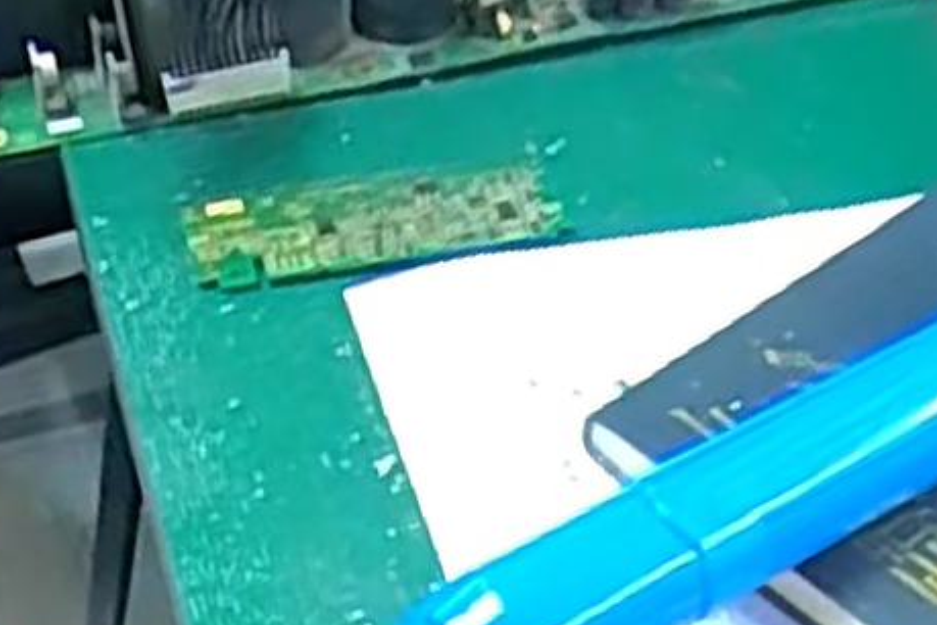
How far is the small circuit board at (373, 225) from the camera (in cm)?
37.7
